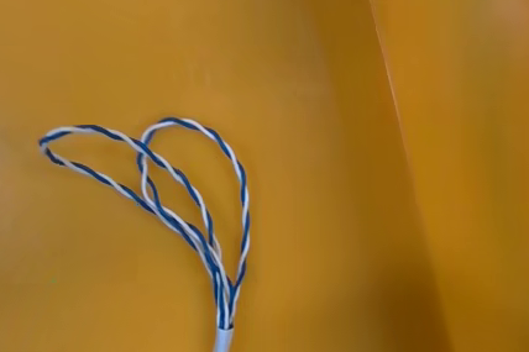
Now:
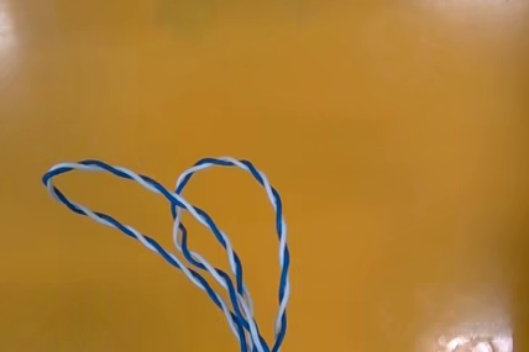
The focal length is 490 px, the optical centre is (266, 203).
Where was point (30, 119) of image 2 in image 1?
out of view
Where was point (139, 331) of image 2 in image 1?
out of view
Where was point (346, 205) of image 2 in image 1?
out of view
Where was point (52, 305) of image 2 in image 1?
out of view
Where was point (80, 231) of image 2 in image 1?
out of view
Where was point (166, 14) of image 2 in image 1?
out of view
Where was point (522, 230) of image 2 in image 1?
out of view
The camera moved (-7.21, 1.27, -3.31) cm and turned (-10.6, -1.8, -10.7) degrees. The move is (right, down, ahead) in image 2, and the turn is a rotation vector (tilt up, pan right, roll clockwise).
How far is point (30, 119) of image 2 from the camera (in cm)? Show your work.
Same point in image 1: out of view, so can't triangulate
Depth ≈ 17.2 cm
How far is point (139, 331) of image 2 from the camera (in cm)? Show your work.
Same point in image 1: out of view, so can't triangulate
Depth ≈ 20.0 cm
